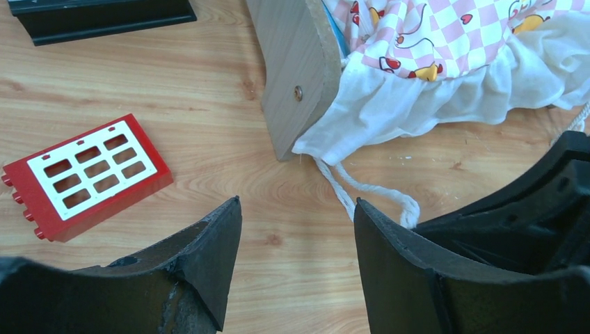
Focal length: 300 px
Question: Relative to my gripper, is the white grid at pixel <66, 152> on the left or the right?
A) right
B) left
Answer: B) left

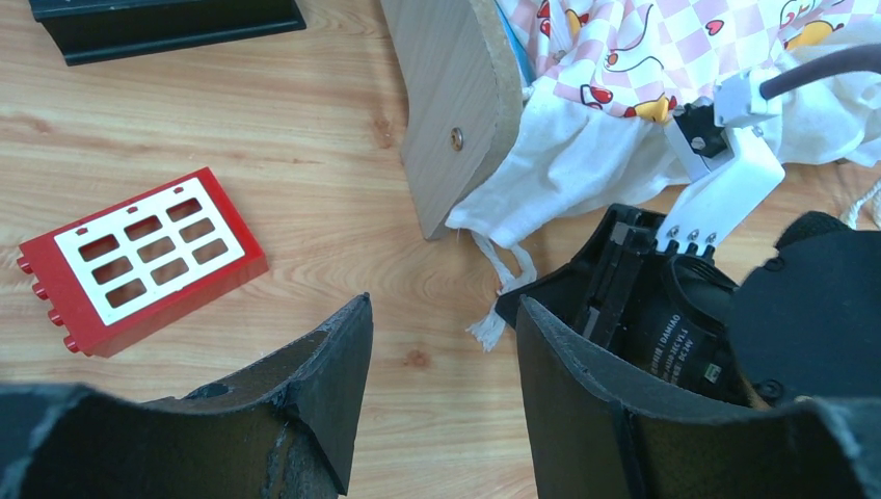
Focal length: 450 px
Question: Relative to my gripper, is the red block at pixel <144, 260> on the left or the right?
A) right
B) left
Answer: B) left

